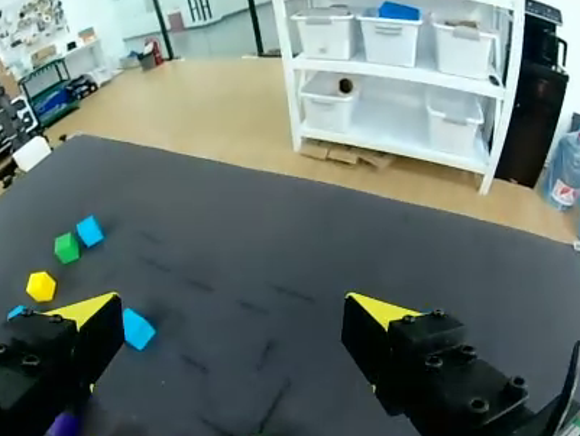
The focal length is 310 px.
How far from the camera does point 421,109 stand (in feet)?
5.550

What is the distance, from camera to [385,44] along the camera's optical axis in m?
1.162

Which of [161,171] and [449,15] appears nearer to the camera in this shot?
[161,171]

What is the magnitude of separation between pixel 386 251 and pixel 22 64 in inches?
164.60

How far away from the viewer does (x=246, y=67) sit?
3.050m

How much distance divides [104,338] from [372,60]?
147.1 centimetres

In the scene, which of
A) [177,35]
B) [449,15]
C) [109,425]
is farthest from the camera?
[177,35]

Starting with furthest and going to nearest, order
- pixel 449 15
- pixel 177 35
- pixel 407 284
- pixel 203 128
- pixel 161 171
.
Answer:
pixel 177 35
pixel 203 128
pixel 449 15
pixel 161 171
pixel 407 284

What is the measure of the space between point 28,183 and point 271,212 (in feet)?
2.030

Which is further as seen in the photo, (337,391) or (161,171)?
(161,171)

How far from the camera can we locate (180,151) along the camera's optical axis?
76.96 inches

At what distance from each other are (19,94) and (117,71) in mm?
1875

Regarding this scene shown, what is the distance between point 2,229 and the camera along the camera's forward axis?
42.6cm

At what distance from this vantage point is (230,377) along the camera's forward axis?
0.860ft

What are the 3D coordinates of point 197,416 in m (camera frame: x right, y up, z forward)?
(-0.077, -0.188, 0.232)

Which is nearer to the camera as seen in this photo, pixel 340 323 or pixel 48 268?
pixel 340 323

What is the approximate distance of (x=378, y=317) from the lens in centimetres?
8.9

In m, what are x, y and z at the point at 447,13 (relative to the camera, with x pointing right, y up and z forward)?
(0.906, 1.045, 1.213)

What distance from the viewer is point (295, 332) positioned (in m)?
0.294

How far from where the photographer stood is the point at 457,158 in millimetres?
1385

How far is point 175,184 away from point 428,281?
0.404 metres

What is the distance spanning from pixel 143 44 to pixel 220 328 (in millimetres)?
4611

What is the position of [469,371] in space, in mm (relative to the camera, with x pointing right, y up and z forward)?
(45, -38, 59)
